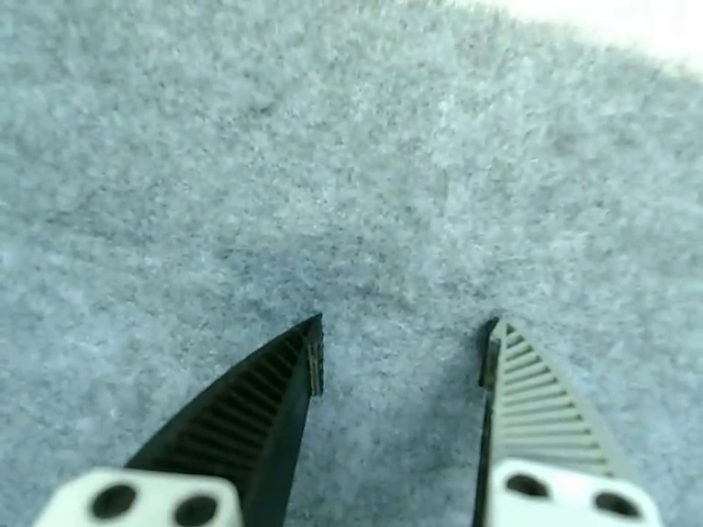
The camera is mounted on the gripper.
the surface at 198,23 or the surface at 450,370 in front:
surface at 198,23
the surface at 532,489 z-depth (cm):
7.6
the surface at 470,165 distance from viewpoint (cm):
10.5
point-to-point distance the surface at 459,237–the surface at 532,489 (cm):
5.3
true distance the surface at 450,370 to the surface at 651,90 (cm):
7.4
